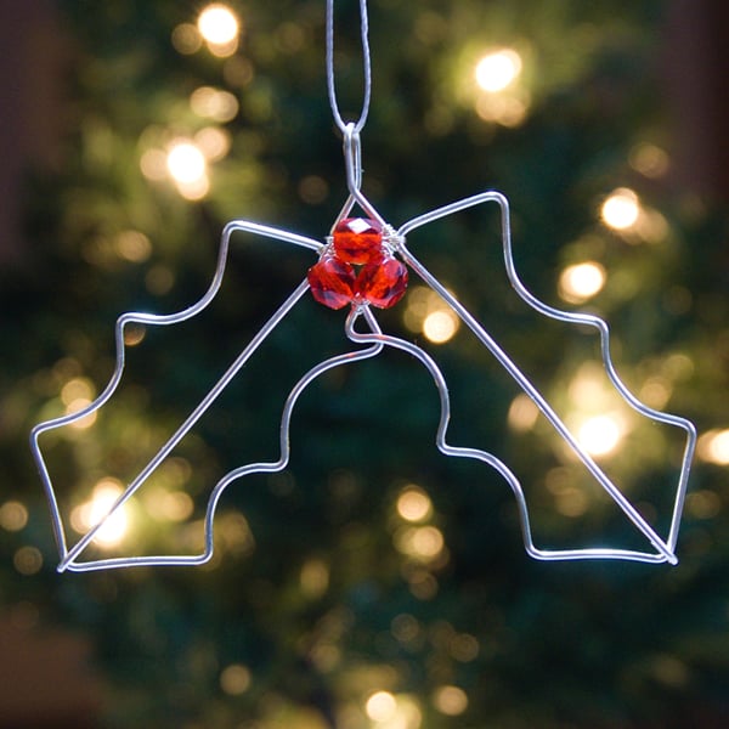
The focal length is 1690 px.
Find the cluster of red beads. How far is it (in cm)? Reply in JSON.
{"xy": [371, 273], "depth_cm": 25.3}
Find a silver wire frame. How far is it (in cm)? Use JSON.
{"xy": [366, 352], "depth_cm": 25.7}
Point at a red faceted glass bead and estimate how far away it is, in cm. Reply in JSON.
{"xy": [332, 282], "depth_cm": 25.4}
